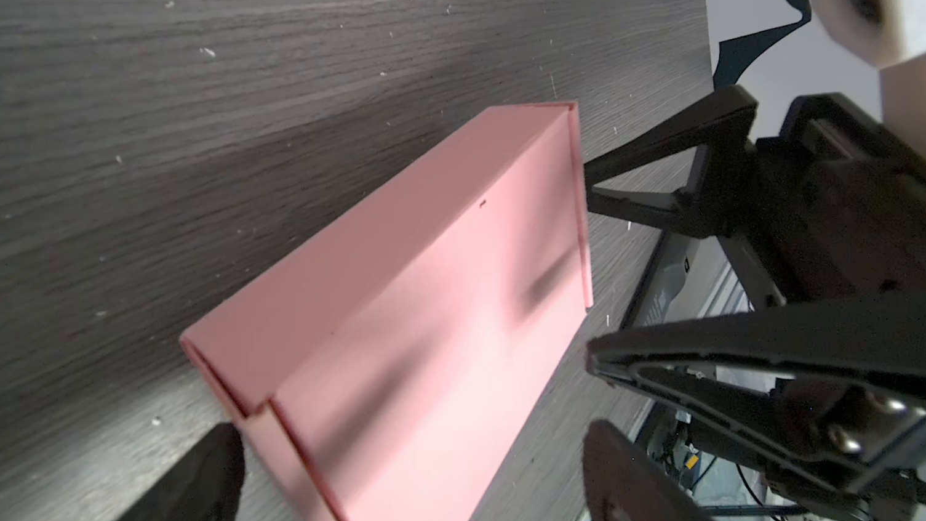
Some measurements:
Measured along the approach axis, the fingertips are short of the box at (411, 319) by 27 millimeters.
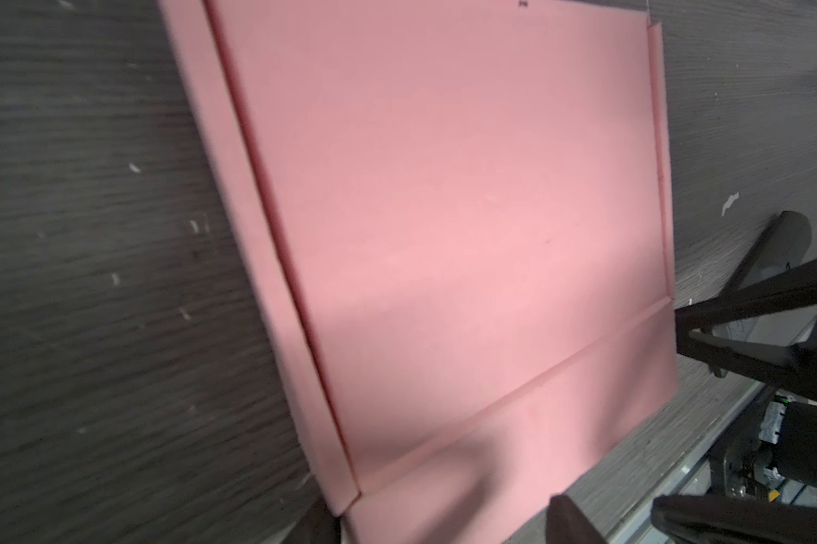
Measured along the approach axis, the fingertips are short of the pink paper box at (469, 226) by 34 millimeters.
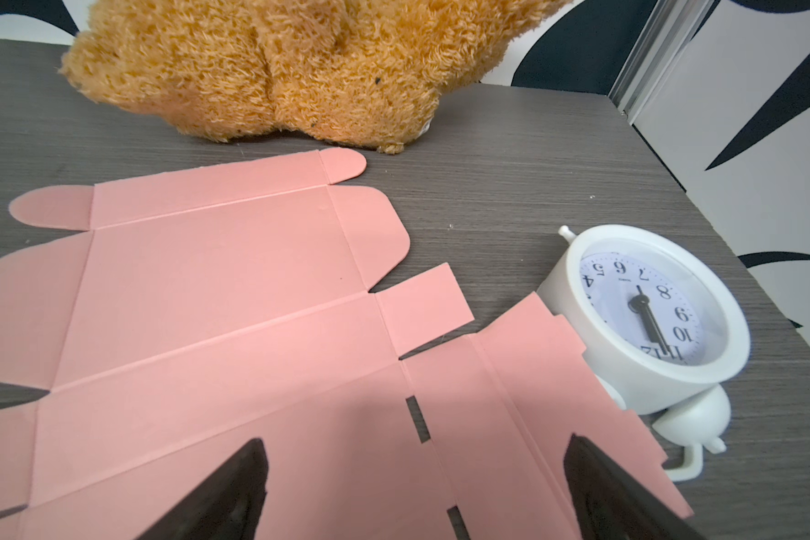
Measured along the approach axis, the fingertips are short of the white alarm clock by 58 millimeters.
